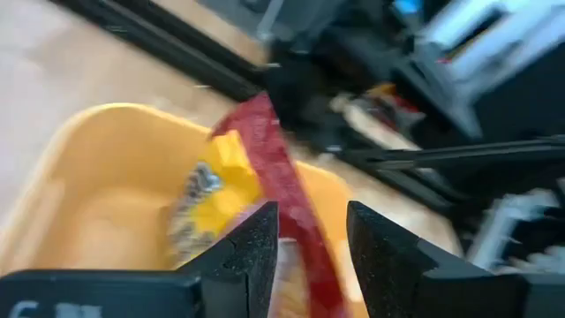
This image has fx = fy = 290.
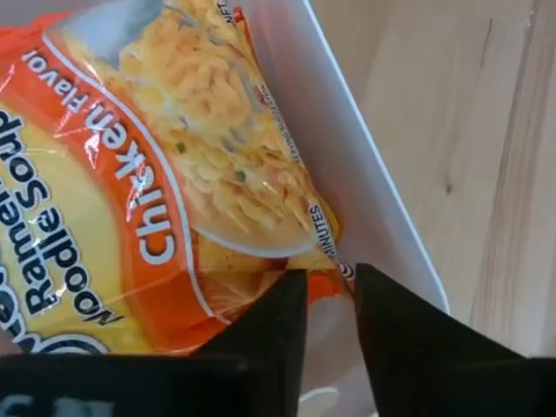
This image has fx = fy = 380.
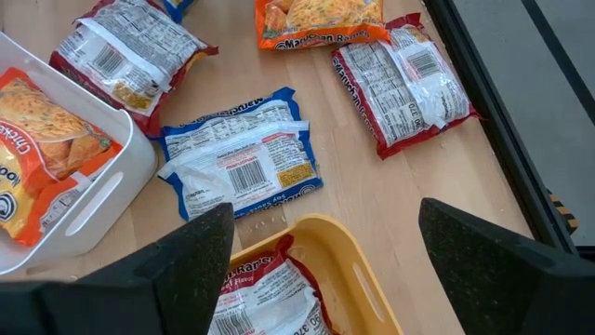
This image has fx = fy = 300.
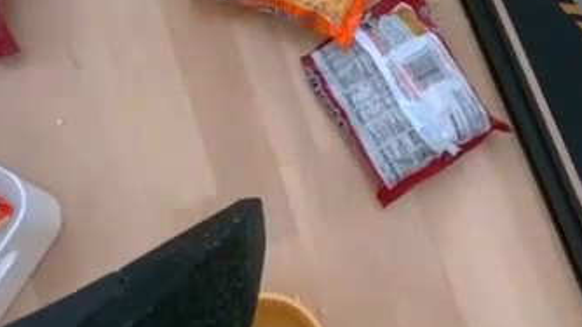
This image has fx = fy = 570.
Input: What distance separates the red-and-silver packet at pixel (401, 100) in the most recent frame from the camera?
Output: 415 mm
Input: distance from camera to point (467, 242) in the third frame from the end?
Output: 212 mm
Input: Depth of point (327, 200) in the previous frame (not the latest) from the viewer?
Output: 306 mm
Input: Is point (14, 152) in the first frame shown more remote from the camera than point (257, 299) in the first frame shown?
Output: yes
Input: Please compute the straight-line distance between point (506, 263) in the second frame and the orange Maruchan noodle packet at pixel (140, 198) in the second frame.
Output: 205 mm
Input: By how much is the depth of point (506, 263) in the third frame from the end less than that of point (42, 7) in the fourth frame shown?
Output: 264 mm
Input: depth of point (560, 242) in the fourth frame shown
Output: 432 mm
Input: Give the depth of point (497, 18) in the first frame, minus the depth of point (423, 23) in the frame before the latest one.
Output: 2111 mm
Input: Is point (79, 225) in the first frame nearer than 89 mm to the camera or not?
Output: no
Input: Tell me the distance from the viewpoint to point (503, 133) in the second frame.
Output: 231 mm
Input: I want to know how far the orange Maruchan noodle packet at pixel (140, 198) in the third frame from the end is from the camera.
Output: 113 mm
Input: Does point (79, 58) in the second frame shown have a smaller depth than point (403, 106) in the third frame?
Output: yes
